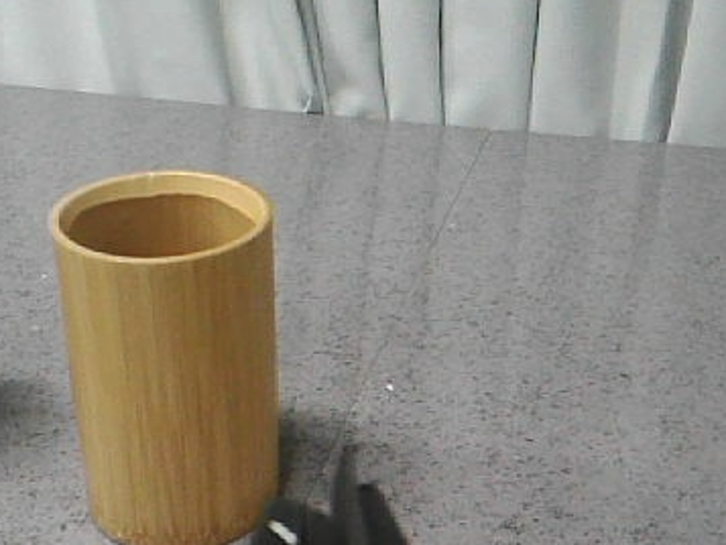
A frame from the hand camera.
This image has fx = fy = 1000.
**Question:** nearer the camera? the spot at pixel <9, 247> or the spot at pixel <96, 338>
A) the spot at pixel <96, 338>
B) the spot at pixel <9, 247>
**Answer:** A

**Question:** Compare the depth of the spot at pixel <275, 39> and the spot at pixel <533, 491>. Which is farther?
A) the spot at pixel <533, 491>
B) the spot at pixel <275, 39>
**Answer:** B

**Question:** Find the distance between the spot at pixel <645, 90> and the camera.
A) 80.6 cm
B) 149.0 cm
**Answer:** A

